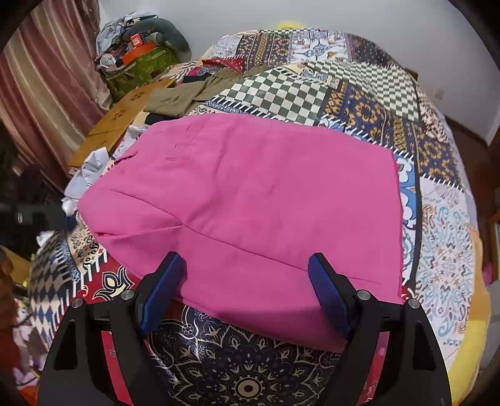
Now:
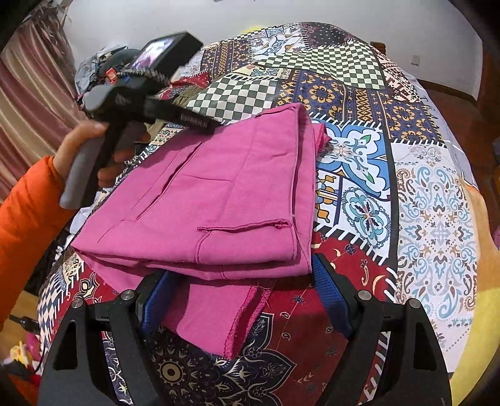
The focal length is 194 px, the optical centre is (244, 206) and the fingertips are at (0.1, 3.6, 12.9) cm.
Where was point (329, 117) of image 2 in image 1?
[370, 137]
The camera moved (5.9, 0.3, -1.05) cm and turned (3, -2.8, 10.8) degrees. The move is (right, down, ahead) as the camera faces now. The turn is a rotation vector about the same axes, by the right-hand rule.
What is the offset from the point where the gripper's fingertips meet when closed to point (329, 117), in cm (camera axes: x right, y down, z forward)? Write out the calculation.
Same point in image 1: (370, 137)
Lens distortion: too large to triangulate
Depth ≈ 25.4 cm
Right of the camera ≈ 13.1 cm
Down from the camera ≈ -13.8 cm
Offset = (right, down, depth) − fingertips = (13.1, -13.8, 25.4) − (0.1, 3.6, 12.9) = (13.0, -17.4, 12.5) cm
Would the fingertips close on that exact spot? no
